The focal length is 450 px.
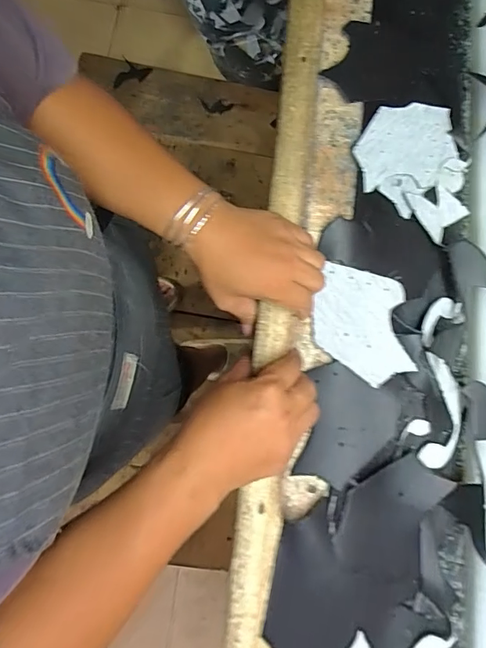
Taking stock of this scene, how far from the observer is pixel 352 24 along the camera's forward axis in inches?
17.74

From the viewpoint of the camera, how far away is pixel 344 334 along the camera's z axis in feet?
1.510

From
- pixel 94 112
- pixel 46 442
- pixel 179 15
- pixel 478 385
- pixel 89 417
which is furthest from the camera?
pixel 179 15

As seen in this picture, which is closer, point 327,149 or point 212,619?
point 327,149

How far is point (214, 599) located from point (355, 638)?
1122mm

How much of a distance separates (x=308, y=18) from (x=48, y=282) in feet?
1.259

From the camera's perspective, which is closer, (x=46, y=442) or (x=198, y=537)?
(x=46, y=442)

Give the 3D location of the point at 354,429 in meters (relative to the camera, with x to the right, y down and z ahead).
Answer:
(0.111, 0.094, 0.461)

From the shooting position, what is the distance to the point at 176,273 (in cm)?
133.1

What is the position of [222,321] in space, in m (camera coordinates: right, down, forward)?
(-0.048, -0.026, 1.346)

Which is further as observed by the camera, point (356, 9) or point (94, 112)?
point (356, 9)

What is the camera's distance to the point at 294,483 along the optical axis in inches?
18.55

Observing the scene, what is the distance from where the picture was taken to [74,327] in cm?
27.6

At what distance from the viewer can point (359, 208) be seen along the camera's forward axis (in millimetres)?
461

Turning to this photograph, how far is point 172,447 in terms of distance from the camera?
374 millimetres

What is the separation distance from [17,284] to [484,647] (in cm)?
49.5

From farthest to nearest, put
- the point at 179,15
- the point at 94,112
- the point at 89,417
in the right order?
1. the point at 179,15
2. the point at 94,112
3. the point at 89,417

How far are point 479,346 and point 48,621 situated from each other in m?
0.402

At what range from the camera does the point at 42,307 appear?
0.243 meters

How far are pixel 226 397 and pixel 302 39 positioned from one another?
0.359 metres

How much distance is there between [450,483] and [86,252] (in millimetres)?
407

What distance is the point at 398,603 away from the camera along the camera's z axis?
48.2 centimetres

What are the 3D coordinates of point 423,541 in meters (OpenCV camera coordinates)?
(0.180, 0.200, 0.482)
